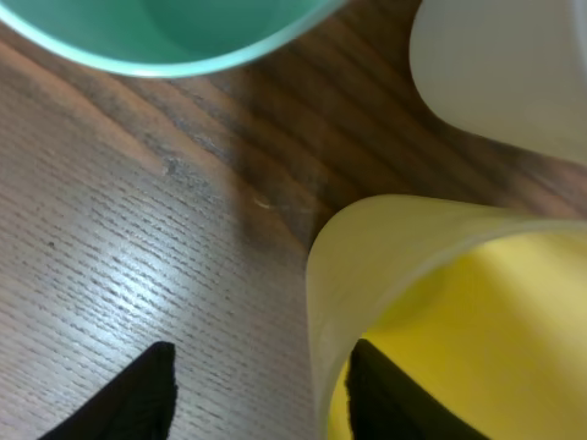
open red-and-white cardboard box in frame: Nope
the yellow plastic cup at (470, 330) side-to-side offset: Right by 7.3 cm
